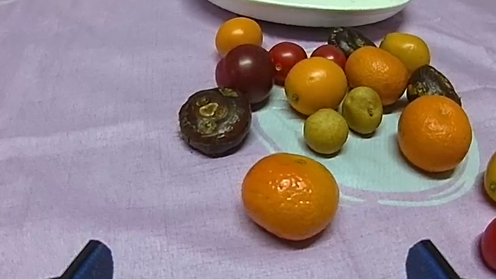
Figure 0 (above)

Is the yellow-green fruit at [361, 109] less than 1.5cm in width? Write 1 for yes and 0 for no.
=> 0
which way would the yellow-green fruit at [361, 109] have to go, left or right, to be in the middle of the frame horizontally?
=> Left
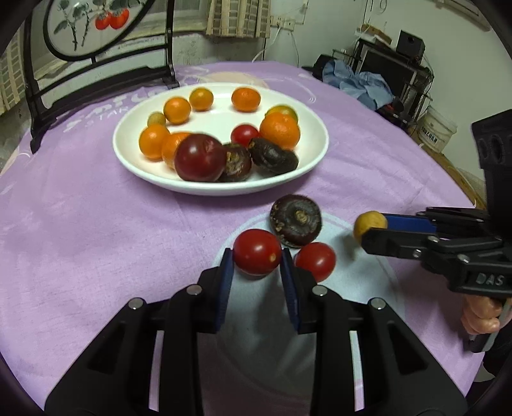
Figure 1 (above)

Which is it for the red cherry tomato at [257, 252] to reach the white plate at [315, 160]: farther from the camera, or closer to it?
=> Farther
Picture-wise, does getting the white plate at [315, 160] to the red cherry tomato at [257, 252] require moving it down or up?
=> Down
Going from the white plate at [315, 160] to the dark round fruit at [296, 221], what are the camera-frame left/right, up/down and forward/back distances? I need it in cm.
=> 2.3cm left / 5.2cm down / 2.2cm back
